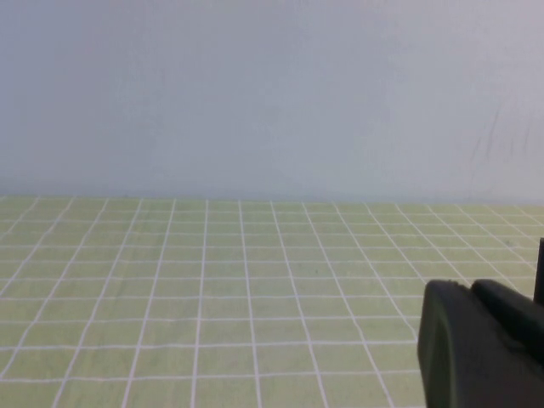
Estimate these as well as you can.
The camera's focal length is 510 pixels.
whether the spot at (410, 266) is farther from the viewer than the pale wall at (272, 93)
no
